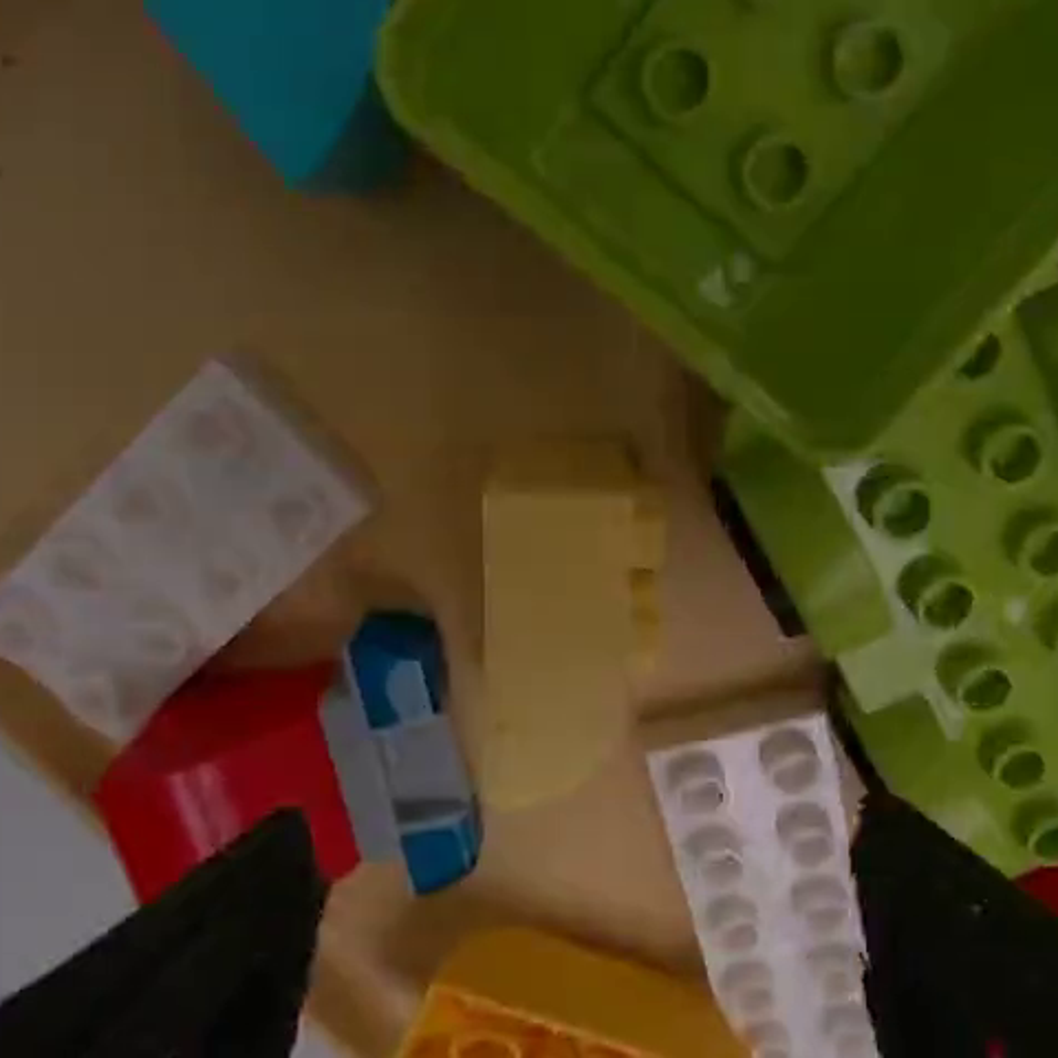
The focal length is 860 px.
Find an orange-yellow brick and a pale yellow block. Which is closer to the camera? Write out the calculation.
Orange-yellow brick: pixel (523, 1019), depth: about 15.4 cm
Pale yellow block: pixel (554, 631), depth: about 11.8 cm
Depths: 11.8 < 15.4
Closer to the camera: pale yellow block
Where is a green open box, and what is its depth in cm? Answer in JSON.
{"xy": [768, 201], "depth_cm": 10.8}
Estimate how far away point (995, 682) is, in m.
0.130
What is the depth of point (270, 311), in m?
0.132
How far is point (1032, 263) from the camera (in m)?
0.087
